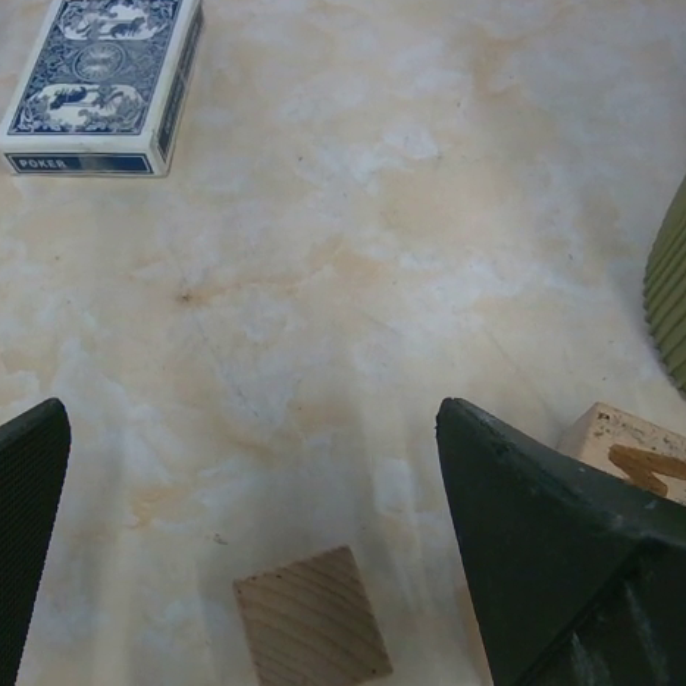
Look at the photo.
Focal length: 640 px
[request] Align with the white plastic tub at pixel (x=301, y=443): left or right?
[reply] Not in view
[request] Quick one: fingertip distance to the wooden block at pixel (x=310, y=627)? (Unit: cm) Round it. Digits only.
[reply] 5
